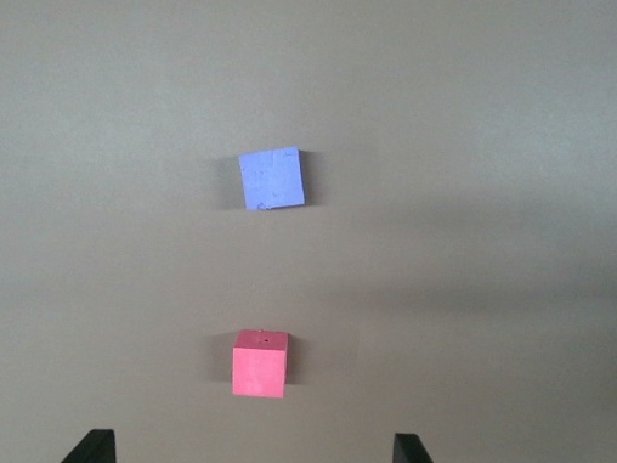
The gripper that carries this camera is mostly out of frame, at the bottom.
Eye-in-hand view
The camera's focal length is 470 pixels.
With 0.8 m more along my pointing direction, would I still be short of the purple-blue cube @ (271,173)?
Answer:
Nope
Check the distance from my fingertips to the pinkish-red block @ (260,350).
Answer:
About 0.37 m.
In the camera on the hand, the purple-blue cube @ (271,173) is how much up or down from the gripper center line?
Answer:
0.15 m up relative to the gripper axis.
